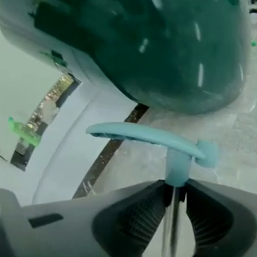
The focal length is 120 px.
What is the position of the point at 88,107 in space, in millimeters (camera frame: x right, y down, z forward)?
(-236, -122, 742)

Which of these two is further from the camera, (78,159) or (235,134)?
(78,159)

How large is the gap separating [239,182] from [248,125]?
0.247m

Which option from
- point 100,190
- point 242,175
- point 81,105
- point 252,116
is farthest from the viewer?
point 100,190

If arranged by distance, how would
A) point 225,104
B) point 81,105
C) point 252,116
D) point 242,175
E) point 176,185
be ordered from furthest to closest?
1. point 81,105
2. point 225,104
3. point 252,116
4. point 242,175
5. point 176,185

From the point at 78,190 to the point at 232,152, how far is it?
0.969 meters

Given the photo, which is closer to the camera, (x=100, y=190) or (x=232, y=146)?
(x=232, y=146)

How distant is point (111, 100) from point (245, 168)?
790 mm

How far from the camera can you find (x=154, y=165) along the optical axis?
589mm

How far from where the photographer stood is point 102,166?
880 mm

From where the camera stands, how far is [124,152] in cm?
82.5

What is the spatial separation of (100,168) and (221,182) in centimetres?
76.7

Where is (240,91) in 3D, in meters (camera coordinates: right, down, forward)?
(0.536, -0.188, 0.400)

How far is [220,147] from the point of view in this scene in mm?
385

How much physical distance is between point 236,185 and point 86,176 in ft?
2.857

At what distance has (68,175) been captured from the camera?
0.790 metres

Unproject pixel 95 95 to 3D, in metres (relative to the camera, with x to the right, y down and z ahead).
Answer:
(-0.198, -0.188, 0.739)

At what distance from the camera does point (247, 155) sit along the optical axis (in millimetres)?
286

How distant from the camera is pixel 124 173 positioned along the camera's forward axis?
71.7cm

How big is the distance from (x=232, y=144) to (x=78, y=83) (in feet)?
3.415

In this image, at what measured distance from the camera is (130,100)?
0.837 m

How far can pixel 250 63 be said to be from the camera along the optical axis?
0.435m

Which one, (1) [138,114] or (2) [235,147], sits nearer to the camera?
(2) [235,147]
